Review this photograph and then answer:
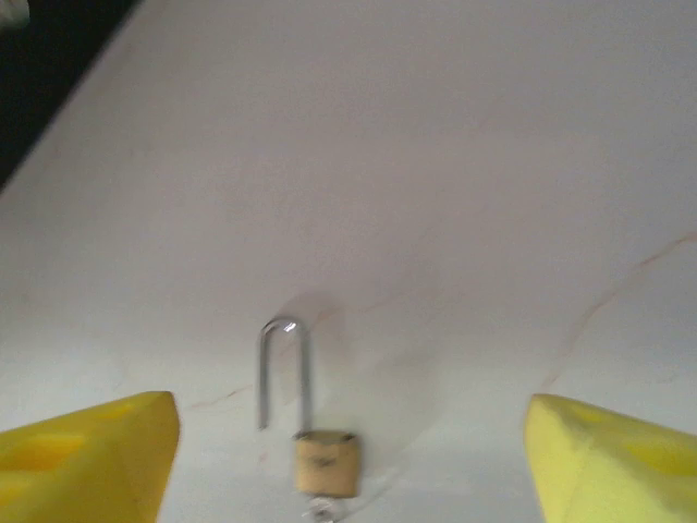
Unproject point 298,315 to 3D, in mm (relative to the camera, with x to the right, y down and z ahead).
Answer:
(-22, 27, 205)

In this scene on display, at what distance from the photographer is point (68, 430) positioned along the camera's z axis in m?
0.073

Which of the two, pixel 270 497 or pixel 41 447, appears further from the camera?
pixel 270 497

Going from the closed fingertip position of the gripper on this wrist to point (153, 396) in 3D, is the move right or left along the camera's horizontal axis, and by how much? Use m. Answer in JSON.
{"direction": "left", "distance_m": 0.041}

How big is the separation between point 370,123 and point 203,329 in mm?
129

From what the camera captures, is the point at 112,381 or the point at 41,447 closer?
the point at 41,447

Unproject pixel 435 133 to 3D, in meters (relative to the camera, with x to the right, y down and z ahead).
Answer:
(0.041, -0.057, 0.194)

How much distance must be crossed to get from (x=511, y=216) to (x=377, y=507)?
0.149 m

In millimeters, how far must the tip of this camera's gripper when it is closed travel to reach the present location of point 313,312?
112

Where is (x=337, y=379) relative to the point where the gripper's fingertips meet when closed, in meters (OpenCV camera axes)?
(-0.005, 0.023, 0.109)

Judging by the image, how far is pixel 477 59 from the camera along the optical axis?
0.624ft

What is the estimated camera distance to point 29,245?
0.739ft

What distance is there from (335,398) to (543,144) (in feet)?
0.491

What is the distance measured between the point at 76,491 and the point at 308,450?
0.479 feet

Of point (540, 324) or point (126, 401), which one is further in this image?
point (540, 324)

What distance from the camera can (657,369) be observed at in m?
0.182

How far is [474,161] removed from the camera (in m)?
0.191

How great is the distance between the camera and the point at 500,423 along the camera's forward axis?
0.192 m

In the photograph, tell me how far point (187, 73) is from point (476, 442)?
224mm

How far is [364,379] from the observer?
0.659 feet

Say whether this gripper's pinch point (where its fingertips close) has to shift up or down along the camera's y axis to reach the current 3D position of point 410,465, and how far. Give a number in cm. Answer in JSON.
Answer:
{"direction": "down", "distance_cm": 6.2}

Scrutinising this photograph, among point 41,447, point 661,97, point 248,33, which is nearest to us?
point 41,447

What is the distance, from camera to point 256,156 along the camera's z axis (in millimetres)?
206

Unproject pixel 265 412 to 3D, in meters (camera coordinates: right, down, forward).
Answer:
(-0.039, 0.075, 0.208)

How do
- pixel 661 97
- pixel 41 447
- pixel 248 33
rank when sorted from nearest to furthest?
1. pixel 41 447
2. pixel 661 97
3. pixel 248 33

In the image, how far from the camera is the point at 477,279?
19.2cm

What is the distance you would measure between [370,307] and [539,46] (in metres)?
0.139
